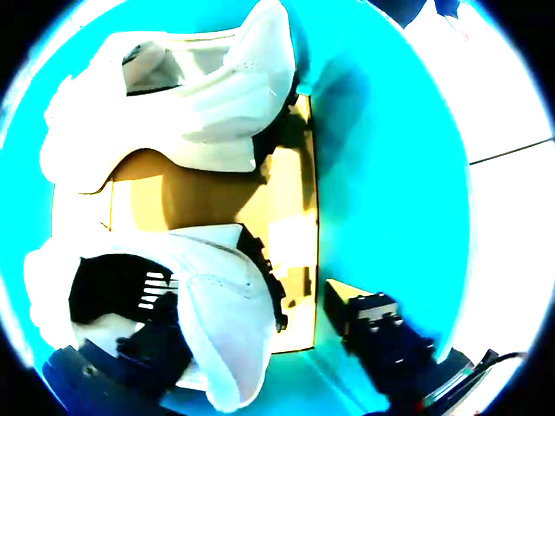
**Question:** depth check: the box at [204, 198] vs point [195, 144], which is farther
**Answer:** the box at [204, 198]

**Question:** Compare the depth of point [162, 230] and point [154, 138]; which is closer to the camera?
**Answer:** point [154, 138]

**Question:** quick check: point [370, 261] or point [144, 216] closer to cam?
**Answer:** point [370, 261]

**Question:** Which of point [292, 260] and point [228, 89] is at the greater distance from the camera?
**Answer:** point [292, 260]

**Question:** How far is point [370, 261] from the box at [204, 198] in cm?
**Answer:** 14 cm

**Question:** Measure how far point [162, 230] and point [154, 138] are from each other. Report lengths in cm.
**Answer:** 8 cm

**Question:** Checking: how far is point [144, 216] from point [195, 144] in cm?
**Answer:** 9 cm

